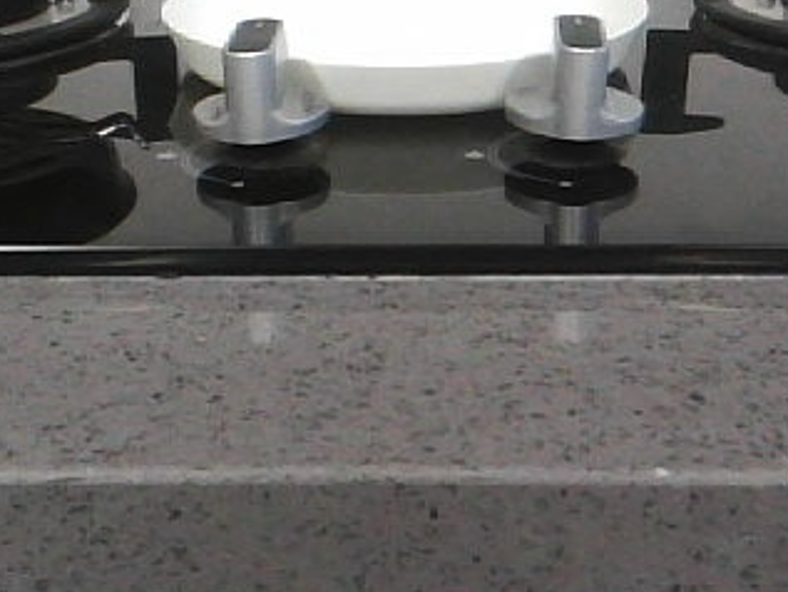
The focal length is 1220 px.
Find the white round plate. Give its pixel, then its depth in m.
(493, 13), 0.537 m
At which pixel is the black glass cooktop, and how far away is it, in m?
(341, 108), 0.397 m
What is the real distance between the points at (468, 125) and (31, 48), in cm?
18.4
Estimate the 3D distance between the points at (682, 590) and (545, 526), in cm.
3.1
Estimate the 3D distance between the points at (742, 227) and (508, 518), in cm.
66.1
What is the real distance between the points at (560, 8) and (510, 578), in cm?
32.8
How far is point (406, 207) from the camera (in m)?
0.861
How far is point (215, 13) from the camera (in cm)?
50.3
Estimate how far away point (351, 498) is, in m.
0.234
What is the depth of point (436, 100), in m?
0.393
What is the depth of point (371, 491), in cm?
23.4
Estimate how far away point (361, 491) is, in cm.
23.4
